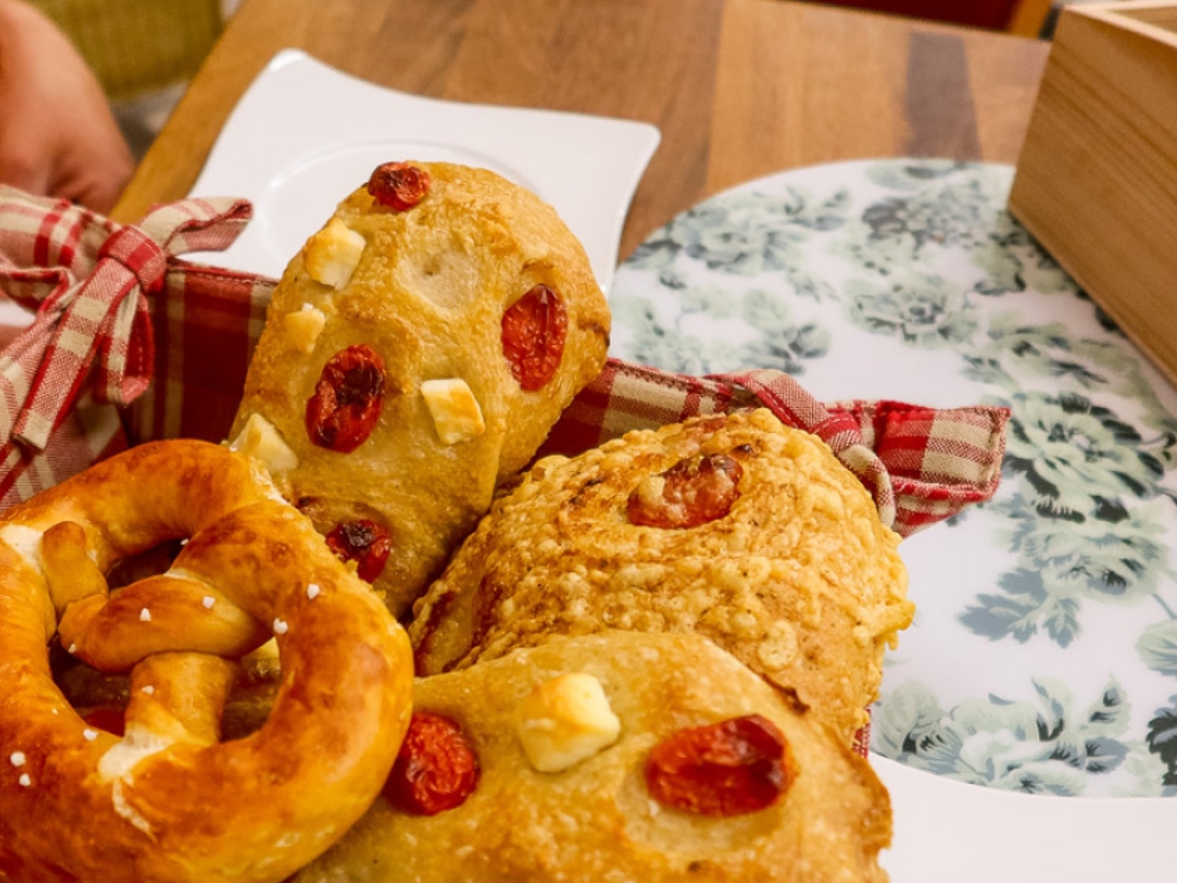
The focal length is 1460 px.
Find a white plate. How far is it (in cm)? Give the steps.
Pixel: (375, 127)
Endpoints: (211, 153), (645, 163)
Apparent size = sqrt((645 - 211)^2 + (163 - 153)^2) = 434 px
Physical size ≈ 18.5 cm
Depth = focal length * physical size / apparent size = 1460 * 18.5 / 434 = 62.2 cm
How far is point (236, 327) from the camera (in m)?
0.45
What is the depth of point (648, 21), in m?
0.72
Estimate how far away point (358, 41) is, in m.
0.70
